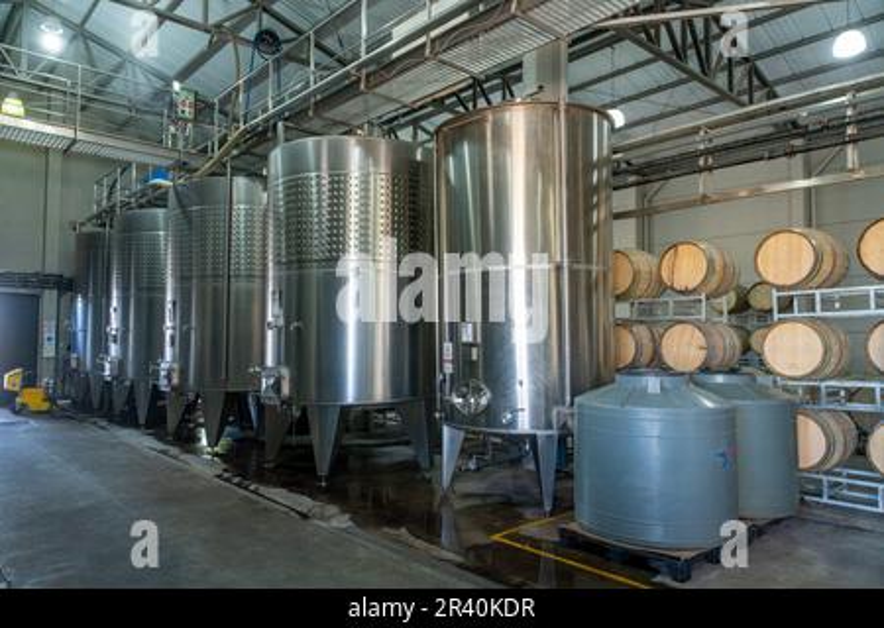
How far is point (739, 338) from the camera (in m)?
7.727
